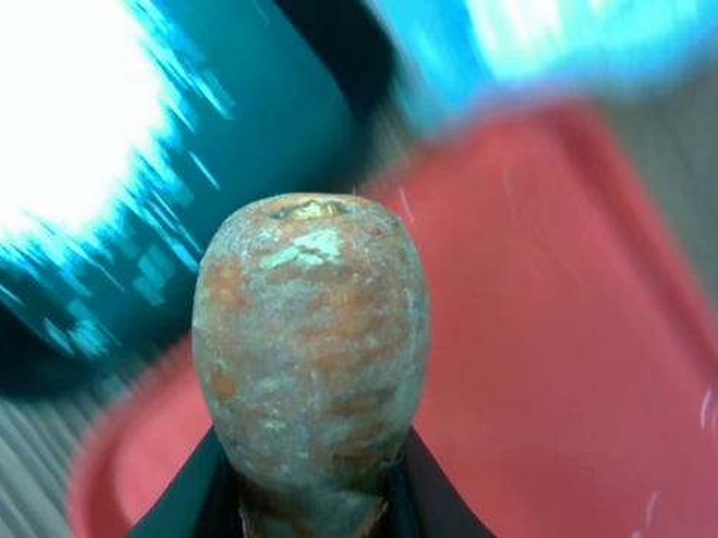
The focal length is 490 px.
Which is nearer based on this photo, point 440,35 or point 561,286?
point 440,35

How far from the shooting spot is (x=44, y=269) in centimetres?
18.1

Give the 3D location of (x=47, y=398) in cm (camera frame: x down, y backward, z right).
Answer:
(5.3, -18.5, -12.7)

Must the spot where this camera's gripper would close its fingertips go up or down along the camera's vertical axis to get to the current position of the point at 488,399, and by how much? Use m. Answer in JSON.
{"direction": "down", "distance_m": 0.032}

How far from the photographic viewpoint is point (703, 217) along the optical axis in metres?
0.294

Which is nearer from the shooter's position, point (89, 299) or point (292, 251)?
point (292, 251)

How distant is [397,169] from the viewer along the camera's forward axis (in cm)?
22.6

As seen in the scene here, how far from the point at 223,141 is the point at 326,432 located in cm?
16.3

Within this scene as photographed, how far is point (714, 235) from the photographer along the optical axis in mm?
297

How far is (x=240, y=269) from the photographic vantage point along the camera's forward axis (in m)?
0.069

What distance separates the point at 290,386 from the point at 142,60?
0.177 metres

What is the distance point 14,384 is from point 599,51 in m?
0.317

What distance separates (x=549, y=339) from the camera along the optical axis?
259mm

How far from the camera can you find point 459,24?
0.747 feet

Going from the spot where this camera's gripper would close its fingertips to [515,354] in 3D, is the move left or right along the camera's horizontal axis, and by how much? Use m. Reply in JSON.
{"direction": "right", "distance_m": 0.088}

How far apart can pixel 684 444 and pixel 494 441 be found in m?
0.126

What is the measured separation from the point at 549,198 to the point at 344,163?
0.109 m

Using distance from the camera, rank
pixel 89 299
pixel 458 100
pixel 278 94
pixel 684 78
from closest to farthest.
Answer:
1. pixel 89 299
2. pixel 278 94
3. pixel 458 100
4. pixel 684 78

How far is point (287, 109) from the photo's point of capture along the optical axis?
0.208 meters

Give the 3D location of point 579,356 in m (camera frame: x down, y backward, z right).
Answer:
(0.046, -0.265, 0.116)

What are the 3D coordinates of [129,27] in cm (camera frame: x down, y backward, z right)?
(-9.7, -18.6, -9.2)

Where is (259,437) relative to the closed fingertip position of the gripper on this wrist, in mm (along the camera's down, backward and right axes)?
(-10, 28, -5)

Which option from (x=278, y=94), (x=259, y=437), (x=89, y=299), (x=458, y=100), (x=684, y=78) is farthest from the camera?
(x=684, y=78)

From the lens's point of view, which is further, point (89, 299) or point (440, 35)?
point (440, 35)

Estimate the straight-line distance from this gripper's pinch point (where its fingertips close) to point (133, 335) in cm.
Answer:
12.9

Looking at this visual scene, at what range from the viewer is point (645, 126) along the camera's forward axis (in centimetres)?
27.7

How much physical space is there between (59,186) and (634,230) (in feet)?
0.897
